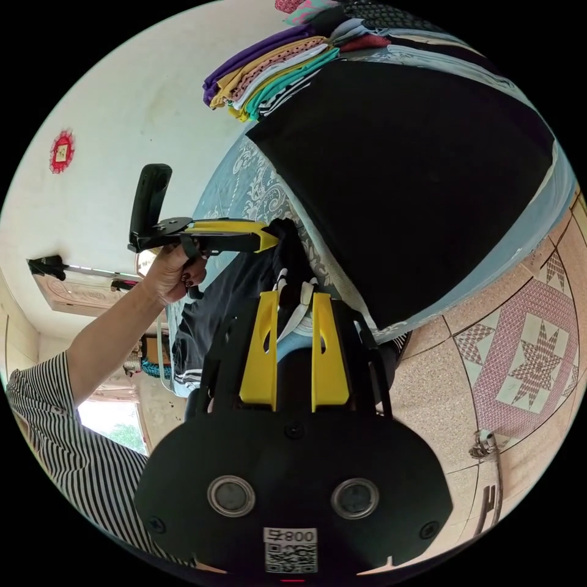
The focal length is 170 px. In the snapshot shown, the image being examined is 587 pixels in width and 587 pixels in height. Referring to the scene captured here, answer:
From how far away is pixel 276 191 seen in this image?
1.446ft

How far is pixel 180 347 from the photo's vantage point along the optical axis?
93.2cm

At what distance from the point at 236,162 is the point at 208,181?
0.518m

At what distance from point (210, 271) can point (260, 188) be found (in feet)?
1.377

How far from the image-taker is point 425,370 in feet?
2.471

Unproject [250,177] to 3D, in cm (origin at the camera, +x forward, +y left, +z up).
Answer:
(58.3, 18.9, 49.3)

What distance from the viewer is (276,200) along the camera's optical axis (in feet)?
1.432

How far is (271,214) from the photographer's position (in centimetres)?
44.1

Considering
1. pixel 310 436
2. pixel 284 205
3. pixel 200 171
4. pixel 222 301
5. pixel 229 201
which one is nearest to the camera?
pixel 310 436

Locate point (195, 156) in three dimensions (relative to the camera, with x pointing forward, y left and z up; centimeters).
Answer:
(83.7, 71.1, 99.7)

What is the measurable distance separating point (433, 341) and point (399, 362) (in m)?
0.229

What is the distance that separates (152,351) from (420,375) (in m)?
4.198

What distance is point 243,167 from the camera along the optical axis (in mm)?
655

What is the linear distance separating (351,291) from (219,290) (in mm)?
477

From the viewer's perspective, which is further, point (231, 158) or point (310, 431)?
point (231, 158)

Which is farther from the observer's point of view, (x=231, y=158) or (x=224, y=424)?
(x=231, y=158)

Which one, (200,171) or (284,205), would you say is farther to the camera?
(200,171)

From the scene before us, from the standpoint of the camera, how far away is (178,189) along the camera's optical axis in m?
0.997

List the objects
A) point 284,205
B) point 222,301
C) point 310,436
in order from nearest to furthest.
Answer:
point 310,436, point 284,205, point 222,301

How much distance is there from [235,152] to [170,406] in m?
4.999

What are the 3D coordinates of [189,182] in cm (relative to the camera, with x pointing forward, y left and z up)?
(99.5, 82.5, 89.3)

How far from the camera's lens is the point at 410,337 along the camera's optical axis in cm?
80.0

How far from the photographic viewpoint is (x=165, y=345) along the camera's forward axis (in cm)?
297.9
